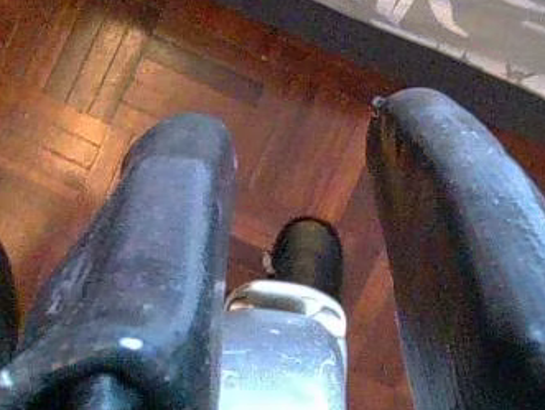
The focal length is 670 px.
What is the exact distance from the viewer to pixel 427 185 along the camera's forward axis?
0.241ft

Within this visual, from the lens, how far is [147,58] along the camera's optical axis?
0.674 metres

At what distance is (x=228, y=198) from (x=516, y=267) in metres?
0.033

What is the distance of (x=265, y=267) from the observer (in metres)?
0.679

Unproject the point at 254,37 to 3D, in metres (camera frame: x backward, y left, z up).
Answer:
(-0.674, 0.020, 0.172)

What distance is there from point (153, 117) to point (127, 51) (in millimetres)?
72

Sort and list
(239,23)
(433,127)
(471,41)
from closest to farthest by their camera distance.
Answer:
(433,127) < (471,41) < (239,23)

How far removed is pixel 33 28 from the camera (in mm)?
671

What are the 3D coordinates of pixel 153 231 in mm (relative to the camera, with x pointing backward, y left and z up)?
(-64, 12, -3)

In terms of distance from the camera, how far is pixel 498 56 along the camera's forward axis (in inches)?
16.93

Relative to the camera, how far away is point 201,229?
6.6cm

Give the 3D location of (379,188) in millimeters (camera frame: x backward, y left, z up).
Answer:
(-97, -16, 2)

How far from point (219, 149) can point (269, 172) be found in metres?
0.598

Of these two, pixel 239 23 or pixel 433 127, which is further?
pixel 239 23

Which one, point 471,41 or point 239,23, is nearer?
point 471,41

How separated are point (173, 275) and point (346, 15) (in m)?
0.430

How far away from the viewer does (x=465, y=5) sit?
390 millimetres

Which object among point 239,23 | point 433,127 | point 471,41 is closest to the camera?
point 433,127

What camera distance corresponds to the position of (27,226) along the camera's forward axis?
67.7 cm

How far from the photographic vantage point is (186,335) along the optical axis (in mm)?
60

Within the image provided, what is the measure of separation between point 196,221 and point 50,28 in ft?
2.192

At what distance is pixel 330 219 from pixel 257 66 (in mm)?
174
